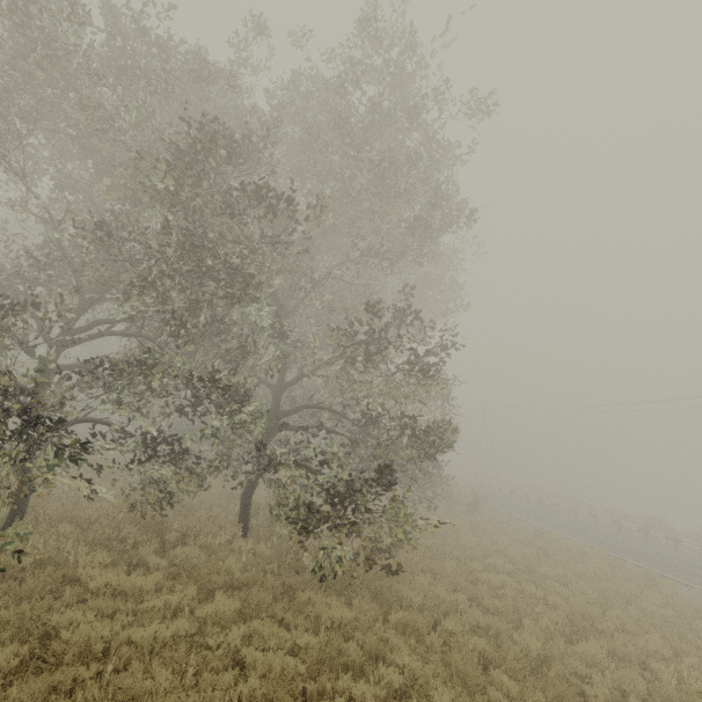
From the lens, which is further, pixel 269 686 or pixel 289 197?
pixel 289 197

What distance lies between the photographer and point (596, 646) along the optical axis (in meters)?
8.17

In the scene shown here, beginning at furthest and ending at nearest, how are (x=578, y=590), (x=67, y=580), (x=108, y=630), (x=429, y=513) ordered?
1. (x=429, y=513)
2. (x=578, y=590)
3. (x=67, y=580)
4. (x=108, y=630)

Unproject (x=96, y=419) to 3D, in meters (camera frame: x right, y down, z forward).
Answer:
(-6.88, 1.86, 9.85)

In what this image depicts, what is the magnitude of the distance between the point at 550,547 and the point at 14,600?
20.4 metres

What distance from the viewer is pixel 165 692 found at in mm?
4517

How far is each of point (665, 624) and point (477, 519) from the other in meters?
12.8

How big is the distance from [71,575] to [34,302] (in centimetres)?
563

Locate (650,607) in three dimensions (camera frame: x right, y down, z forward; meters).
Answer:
(9.14, 7.85, 11.40)

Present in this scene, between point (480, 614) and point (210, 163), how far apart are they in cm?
1194

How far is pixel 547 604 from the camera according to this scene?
36.5 feet

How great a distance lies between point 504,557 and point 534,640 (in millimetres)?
8209

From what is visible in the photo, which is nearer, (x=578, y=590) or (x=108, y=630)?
(x=108, y=630)

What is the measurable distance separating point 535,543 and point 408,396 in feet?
42.5

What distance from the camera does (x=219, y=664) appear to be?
5715 millimetres

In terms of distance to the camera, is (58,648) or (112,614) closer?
(58,648)

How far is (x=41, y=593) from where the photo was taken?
6.89m

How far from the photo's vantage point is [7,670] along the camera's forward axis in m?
4.78

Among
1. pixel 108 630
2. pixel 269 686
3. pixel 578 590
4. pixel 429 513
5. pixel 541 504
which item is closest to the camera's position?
pixel 269 686

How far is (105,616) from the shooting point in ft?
21.5

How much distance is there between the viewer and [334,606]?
8.14m

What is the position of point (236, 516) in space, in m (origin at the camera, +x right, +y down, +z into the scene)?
(-4.08, 5.89, 13.05)
